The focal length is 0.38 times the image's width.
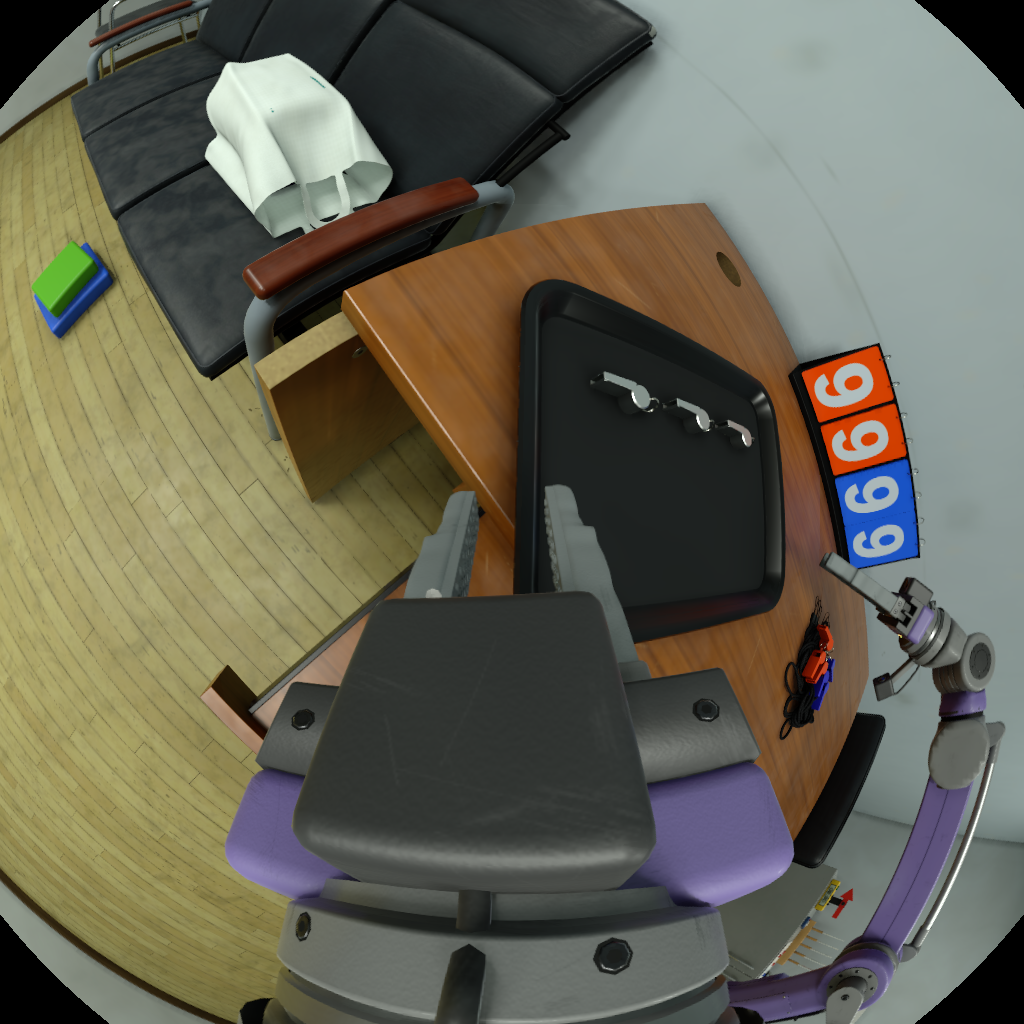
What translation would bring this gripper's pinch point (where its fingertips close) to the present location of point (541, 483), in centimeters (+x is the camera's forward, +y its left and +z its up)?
(8.3, -1.9, 1.6)

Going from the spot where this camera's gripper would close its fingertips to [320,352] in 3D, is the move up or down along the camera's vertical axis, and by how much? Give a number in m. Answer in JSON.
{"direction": "up", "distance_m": 0.100}

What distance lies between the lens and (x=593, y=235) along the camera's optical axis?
30.5 centimetres

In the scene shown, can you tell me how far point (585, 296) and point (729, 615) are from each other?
298mm

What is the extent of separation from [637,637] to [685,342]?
0.26m

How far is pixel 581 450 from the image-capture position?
26.9 centimetres

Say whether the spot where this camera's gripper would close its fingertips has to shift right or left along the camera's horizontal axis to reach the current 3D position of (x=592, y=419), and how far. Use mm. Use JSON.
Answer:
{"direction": "right", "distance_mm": 59}

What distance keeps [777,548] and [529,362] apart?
0.35m

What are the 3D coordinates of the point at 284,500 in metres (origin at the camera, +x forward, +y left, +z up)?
(0.827, 0.541, 0.027)

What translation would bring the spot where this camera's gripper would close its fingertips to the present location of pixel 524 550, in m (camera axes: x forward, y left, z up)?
(0.053, -0.007, -0.024)

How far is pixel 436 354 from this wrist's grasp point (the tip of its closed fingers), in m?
0.12

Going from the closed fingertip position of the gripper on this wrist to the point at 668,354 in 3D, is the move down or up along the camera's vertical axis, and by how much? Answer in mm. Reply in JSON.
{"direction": "up", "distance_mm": 142}

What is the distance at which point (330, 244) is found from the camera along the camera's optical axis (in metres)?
0.36

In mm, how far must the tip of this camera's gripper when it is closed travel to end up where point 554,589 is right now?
101

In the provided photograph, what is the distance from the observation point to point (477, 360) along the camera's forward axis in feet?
0.79

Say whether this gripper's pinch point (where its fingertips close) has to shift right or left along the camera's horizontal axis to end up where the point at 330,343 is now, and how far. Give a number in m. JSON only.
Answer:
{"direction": "left", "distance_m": 0.118}

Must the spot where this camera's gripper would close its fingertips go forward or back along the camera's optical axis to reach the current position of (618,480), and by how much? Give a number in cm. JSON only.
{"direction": "forward", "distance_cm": 11.3}

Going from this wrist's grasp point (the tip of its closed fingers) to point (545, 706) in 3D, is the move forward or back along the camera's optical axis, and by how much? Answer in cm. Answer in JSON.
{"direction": "back", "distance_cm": 13.5}

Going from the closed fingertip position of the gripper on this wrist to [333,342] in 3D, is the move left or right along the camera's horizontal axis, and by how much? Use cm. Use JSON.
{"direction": "left", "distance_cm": 11.6}

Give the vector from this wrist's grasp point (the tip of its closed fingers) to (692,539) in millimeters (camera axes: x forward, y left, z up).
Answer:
(149, -158, -27)
